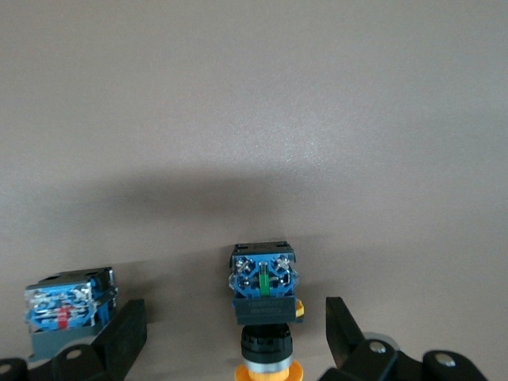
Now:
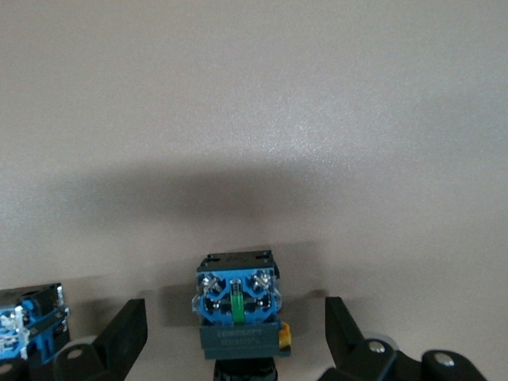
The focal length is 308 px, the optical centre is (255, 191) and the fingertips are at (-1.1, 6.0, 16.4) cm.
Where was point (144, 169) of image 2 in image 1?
[182, 174]
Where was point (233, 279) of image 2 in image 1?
[261, 261]
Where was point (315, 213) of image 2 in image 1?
[322, 212]
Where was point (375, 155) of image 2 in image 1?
[370, 167]
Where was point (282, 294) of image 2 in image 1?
[299, 274]
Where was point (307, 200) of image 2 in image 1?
[316, 201]
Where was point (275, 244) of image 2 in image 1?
[289, 236]
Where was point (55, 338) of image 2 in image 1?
[109, 311]
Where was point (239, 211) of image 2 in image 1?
[260, 210]
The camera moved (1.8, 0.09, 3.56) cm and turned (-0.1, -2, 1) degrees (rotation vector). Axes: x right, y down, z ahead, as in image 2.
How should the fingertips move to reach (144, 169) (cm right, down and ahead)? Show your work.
Match in image 1: (182, 174)
Lens distortion: small
Corrected for the turn = (182, 174) rotated by (0.1, 2, -1) degrees = (193, 175)
Disparity in x = 193 - 144 = 49 px
Pixels from centre = 193 - 255 = -62 px
Depth = (focal length * move right - pixels from centre * move ahead) / disparity = (308 * 1.8 - (-62) * 3.56) / 49 = (554.4 - (-220.72)) / 49 = 775.12 / 49 = 15.8 cm
Right of the camera = (x - centre x) * depth / focal length = (144 - 255) * 15.8 / 308 = -5.7 cm
Down from the camera = (y - centre y) * depth / focal length = (169 - 191) * 15.8 / 308 = -1.1 cm
From the fingertips = (right, down, depth) - fingertips = (-5.7, -1.1, 15.8) - (-1.1, 6.0, 16.4) = (-4.6, -7.1, -0.6) cm
Between the fingers? no
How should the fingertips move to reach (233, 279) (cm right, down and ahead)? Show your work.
Match in image 1: (261, 261)
Lens distortion: small
Corrected for the turn = (261, 261) rotated by (0.1, 2, -1) degrees = (273, 260)
Disparity in x = 273 - 233 = 40 px
Pixels from centre = 273 - 255 = 18 px
Depth = (focal length * move right - pixels from centre * move ahead) / disparity = (308 * 1.8 - 18 * 3.56) / 40 = (554.4 - 64.08) / 40 = 490.32 / 40 = 12.3 cm
Right of the camera = (x - centre x) * depth / focal length = (233 - 255) * 12.3 / 308 = -0.9 cm
Down from the camera = (y - centre y) * depth / focal length = (279 - 191) * 12.3 / 308 = 3.5 cm
From the fingertips = (right, down, depth) - fingertips = (-0.9, 3.5, 12.3) - (-1.1, 6.0, 16.4) = (0.2, -2.5, -4.1) cm
Between the fingers? no
